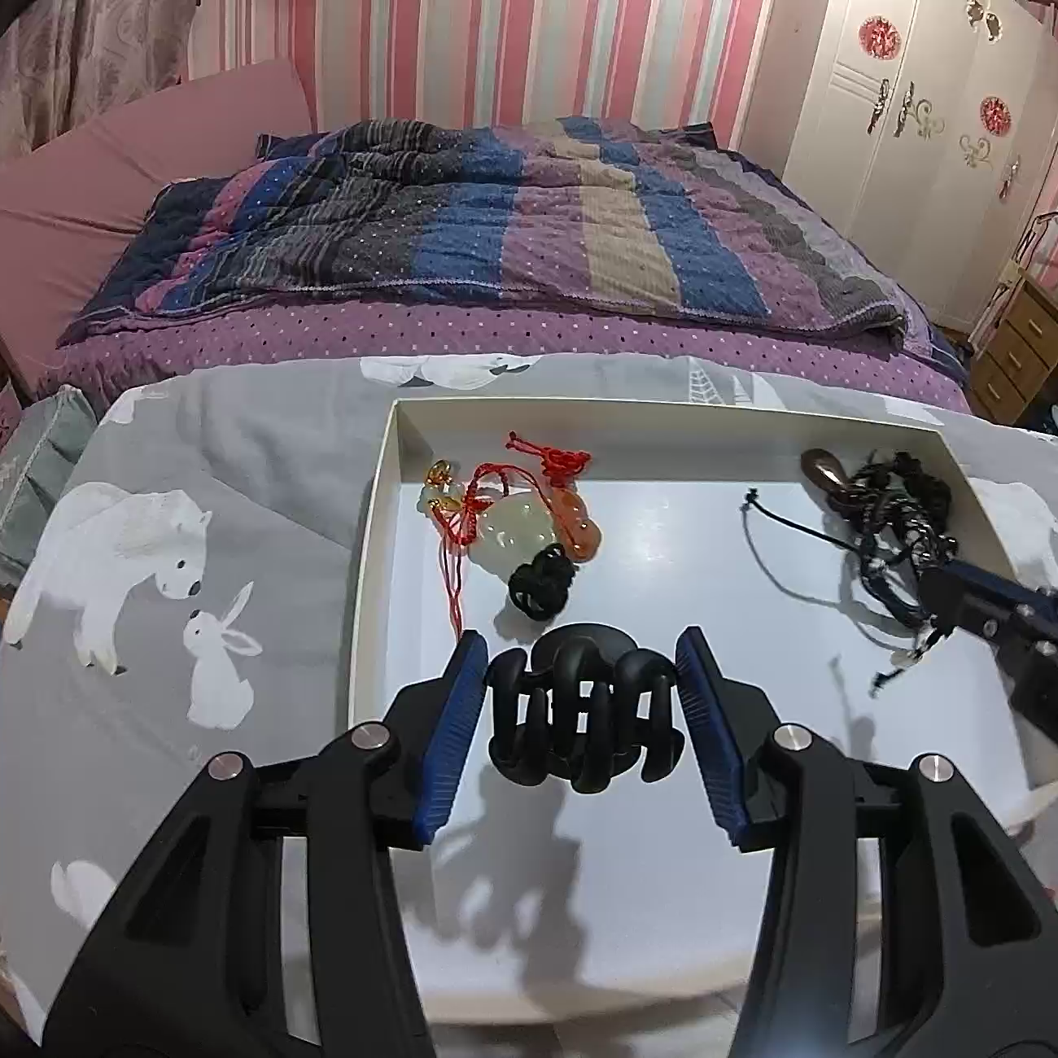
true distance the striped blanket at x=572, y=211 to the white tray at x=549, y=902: 1.198m
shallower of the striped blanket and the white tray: the white tray
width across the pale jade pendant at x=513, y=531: 0.038m
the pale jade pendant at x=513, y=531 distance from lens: 0.208m
